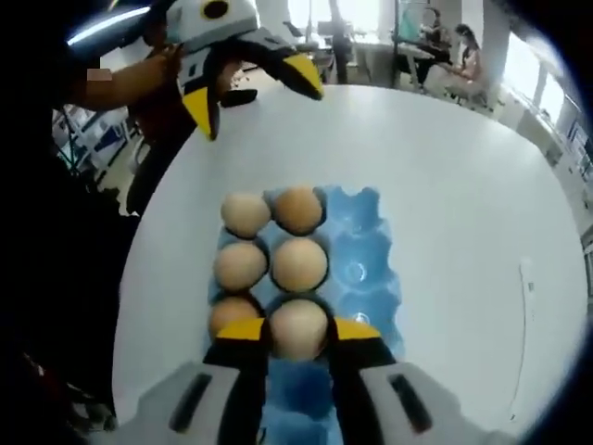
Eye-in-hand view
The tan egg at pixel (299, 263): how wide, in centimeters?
Close to 3.8 cm.
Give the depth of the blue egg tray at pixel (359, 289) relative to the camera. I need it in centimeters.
That's 13.1 cm.
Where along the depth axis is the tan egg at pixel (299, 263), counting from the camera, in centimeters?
Close to 12.4 cm.
